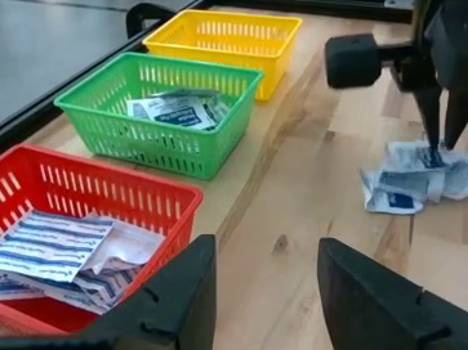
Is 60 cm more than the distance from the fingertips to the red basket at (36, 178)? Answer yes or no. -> Yes.
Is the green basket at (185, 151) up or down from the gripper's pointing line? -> In the gripper's frame, the vertical direction toward the green basket at (185, 151) is down.
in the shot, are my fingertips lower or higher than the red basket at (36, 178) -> The fingertips are lower in the shot.
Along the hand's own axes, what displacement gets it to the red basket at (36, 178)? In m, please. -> The hand-frame displacement from the fingertips to the red basket at (36, 178) is 0.154 m left, 0.046 m down and 0.189 m forward.
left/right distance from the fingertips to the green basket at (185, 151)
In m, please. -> In the left-right direction, the green basket at (185, 151) is displaced from the claw by 0.049 m left.
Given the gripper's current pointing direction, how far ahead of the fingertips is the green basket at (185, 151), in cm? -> The along-axis distance from the fingertips to the green basket at (185, 151) works out to 22.0 cm.
